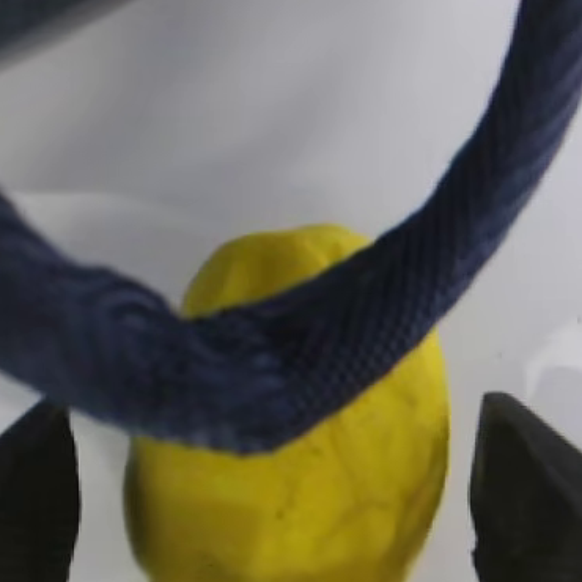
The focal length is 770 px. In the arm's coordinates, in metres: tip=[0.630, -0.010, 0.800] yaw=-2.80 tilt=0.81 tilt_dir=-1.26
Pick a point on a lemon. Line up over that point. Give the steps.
Lemon: pixel (272, 557)
Going straight down, the gripper lands at: (271, 448)
Error right in the picture ≈ -0.001 m
Error up in the picture ≈ -0.017 m
Picture right, in the arm's axes = (cos(yaw), sin(yaw)) = (cos(-2.80), sin(-2.80)) = (-0.942, -0.335)
Picture up, in the arm's axes = (-sin(yaw), cos(yaw)) = (0.335, -0.942)
Move = error right × picture right + error up × picture up = -0.001 × (-0.942, -0.335) + (-0.017) × (0.335, -0.942) = (-0.005, 0.016) m
Goal = tip + move = (0.630, -0.010) + (-0.005, 0.016) = (0.625, 0.006) m
Distance to move = √((-0.005)² + 0.016²) = 0.017 m
Lined up before the move (within 0.02 m)? 0.017 < 0.02, so yes
